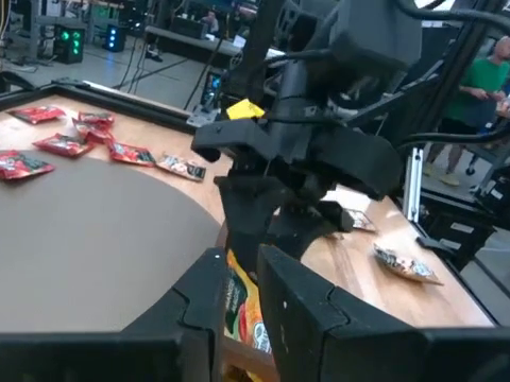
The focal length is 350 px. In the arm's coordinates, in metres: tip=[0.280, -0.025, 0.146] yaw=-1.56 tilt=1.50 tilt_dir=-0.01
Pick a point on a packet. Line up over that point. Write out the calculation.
Packet: at (9, 165)
Spot straight below the gripper: below the image
Offset right in the image ~ -0.215 m
Offset up in the image ~ 0.287 m
Image right, in the arm's axes = (cos(yaw), sin(yaw)) = (cos(-1.56), sin(-1.56)) = (0.011, -1.000)
Image up, in the arm's axes = (-sin(yaw), cos(yaw)) = (1.000, 0.011)
Move = offset right * image right + offset up * image up = -0.215 * (0.011, -1.000) + 0.287 * (1.000, 0.011) = (0.285, 0.218) m
New position = tip + move = (0.280, -0.025) + (0.285, 0.218) = (0.565, 0.193) m
Distance to move = sqrt(0.285**2 + 0.218**2) = 0.359 m
Lined up before moving (within 0.02 m)? 0.359 >= 0.02, so no
